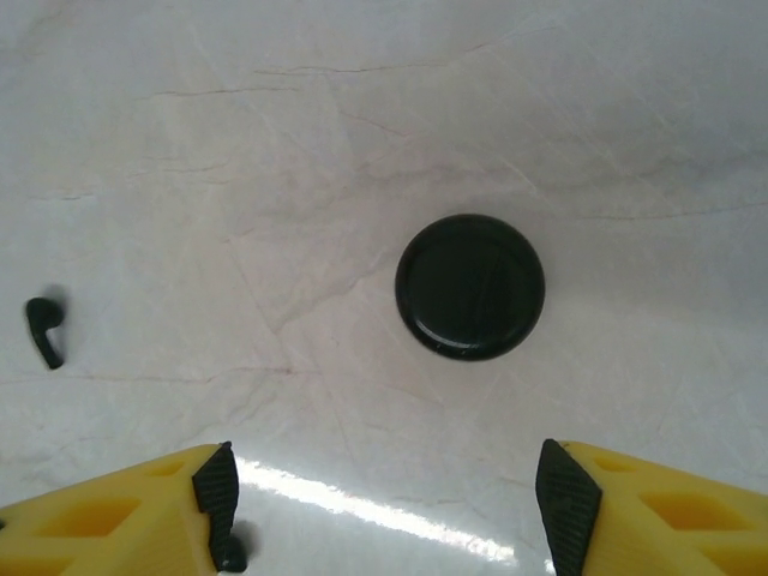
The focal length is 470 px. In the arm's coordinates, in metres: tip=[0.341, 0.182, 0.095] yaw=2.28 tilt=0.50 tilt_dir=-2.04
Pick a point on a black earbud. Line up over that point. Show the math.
Black earbud: pixel (43, 311)
Going straight down, the gripper lands at: (431, 383)
Offset right in the image ≈ -0.169 m
Offset up in the image ≈ 0.027 m
Image right, in the arm's axes = (cos(yaw), sin(yaw)) = (cos(2.28), sin(2.28)) = (-0.651, 0.759)
Image up, in the arm's axes = (-sin(yaw), cos(yaw)) = (-0.759, -0.651)
Move = offset right × image right + offset up × image up = -0.169 × (-0.651, 0.759) + 0.027 × (-0.759, -0.651) = (0.090, -0.146) m
Goal = tip + move = (0.341, 0.182) + (0.090, -0.146) = (0.431, 0.036) m
Distance to move = √(0.090² + (-0.146)²) = 0.172 m
Lined up to begin with (within 0.02 m)? 0.172 ≥ 0.02, so no
